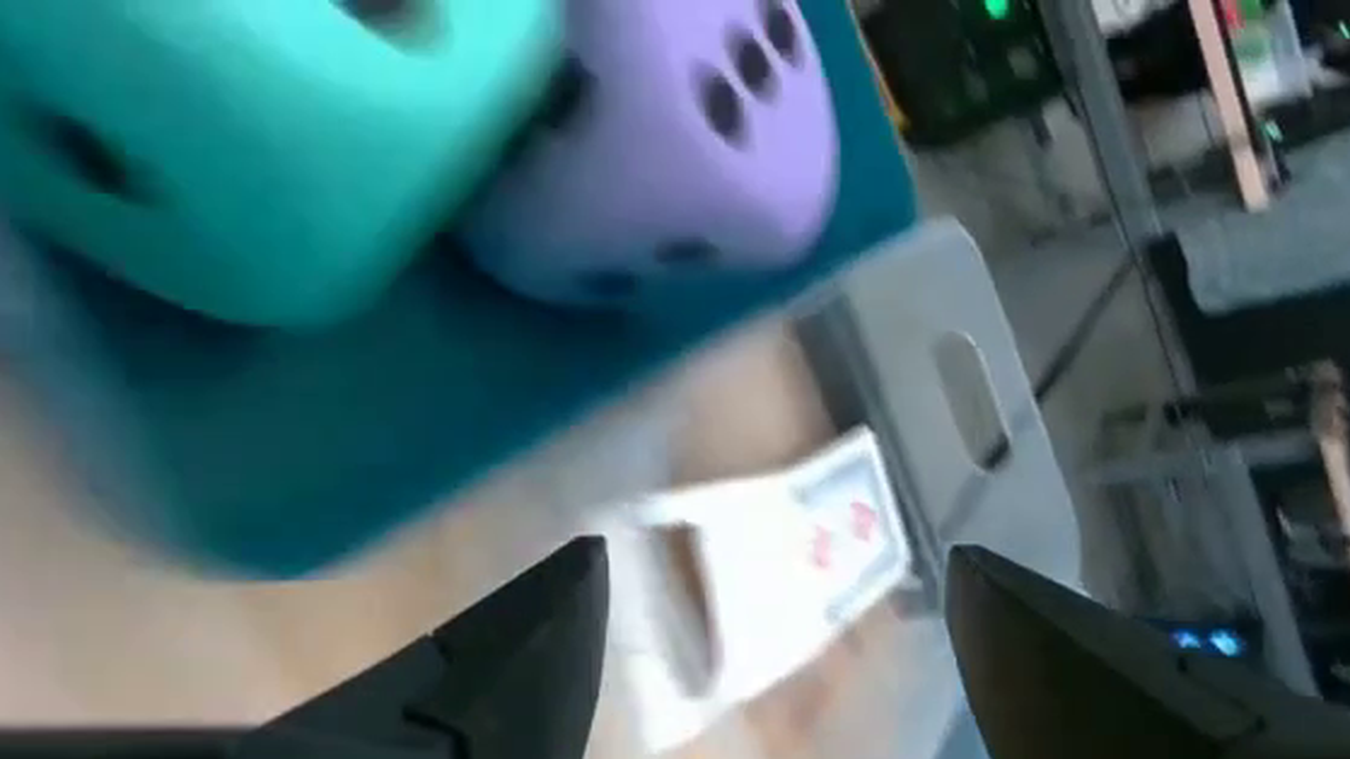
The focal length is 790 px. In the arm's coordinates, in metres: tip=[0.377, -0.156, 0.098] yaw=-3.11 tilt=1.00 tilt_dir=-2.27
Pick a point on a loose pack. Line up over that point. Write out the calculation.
Loose pack: pixel (754, 593)
Where the gripper would land: (401, 620)
Gap right in the picture ≈ 0.092 m
Gap up in the picture ≈ 0.013 m
Picture right, in the arm's axes = (cos(yaw), sin(yaw)) = (cos(-3.11), sin(-3.11)) = (-1.000, -0.032)
Picture up, in the arm's axes = (-sin(yaw), cos(yaw)) = (0.032, -1.000)
Move = gap right × picture right + gap up × picture up = 0.092 × (-1.000, -0.032) + 0.013 × (0.032, -1.000) = (-0.092, -0.016) m
Goal = tip + move = (0.377, -0.156) + (-0.092, -0.016) = (0.285, -0.172) m
Length of the move = √((-0.092)² + (-0.016)²) = 0.093 m
Lined up already (within 0.02 m)? 0.093 ≥ 0.02, so no
